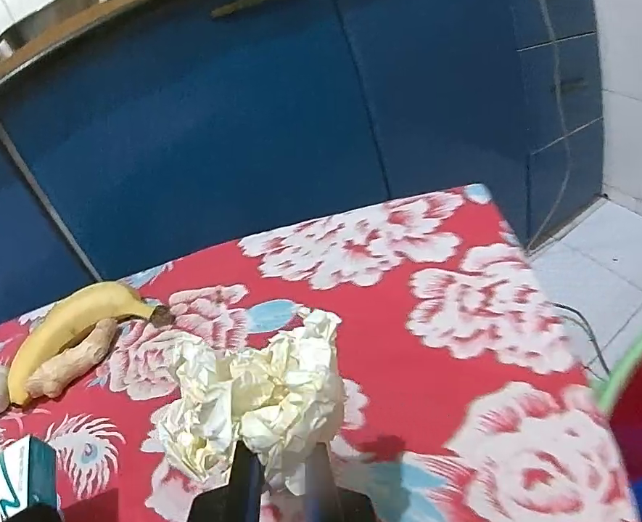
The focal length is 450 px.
What's the distance to point (188, 326) from the camera position? Give it in inches. Leave out the unit. -> 12.5
For this image, is the camera closer to point (2, 378) or not, when compared with point (290, 112)? Write 1 for yes and 0 for no. -> 1
Given point (62, 204) and point (357, 105), return the one farther from the camera. -> point (357, 105)
For this image, determine the depth of point (27, 22). Give it in inches. Leave out the unit. -> 21.9
Camera distance of point (51, 237)? Give it in inches. Leave out the unit. -> 19.8
